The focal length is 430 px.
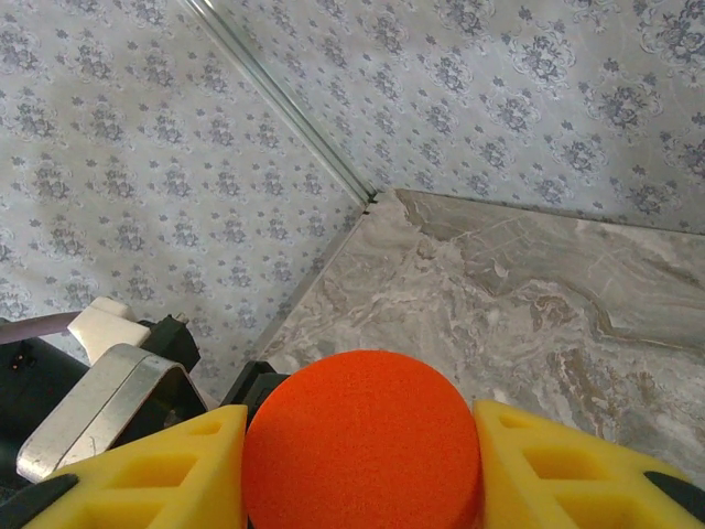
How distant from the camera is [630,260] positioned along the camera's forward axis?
478 mm

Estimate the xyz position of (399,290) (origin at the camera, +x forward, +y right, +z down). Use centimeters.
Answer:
(67.4, 7.1, 4.0)

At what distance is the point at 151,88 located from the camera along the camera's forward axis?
66.4cm

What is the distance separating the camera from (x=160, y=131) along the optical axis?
26.94 inches

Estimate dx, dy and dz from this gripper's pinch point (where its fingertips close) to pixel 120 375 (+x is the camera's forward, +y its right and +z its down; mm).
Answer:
(30, -68, -4)

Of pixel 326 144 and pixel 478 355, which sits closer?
pixel 478 355

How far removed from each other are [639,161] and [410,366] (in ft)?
1.517

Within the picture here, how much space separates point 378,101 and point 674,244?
41.5 cm

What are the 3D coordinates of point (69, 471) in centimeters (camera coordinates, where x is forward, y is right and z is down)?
(6.6, -4.4, 3.2)

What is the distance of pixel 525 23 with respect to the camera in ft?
1.266

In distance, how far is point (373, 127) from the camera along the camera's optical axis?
699 millimetres

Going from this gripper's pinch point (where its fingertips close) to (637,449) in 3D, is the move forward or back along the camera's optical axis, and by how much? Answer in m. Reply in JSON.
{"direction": "forward", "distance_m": 0.282}

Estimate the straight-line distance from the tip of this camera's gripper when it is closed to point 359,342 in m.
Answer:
0.572

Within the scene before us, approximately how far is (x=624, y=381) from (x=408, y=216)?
440mm

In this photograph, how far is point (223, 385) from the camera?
0.844 metres

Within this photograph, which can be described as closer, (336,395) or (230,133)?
(336,395)

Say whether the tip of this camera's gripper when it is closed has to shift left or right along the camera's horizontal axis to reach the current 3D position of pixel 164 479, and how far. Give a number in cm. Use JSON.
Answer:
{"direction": "left", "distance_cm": 3.3}

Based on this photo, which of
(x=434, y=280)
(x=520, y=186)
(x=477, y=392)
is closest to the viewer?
(x=477, y=392)

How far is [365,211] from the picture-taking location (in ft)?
2.957

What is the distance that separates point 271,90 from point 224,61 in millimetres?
90

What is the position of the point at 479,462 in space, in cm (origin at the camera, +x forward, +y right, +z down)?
(8.0, 2.4, 3.7)

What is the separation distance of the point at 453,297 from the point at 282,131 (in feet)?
1.468

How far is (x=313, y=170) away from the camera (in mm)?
857

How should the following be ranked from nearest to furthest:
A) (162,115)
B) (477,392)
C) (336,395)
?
(336,395)
(477,392)
(162,115)

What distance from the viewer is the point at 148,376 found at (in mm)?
123
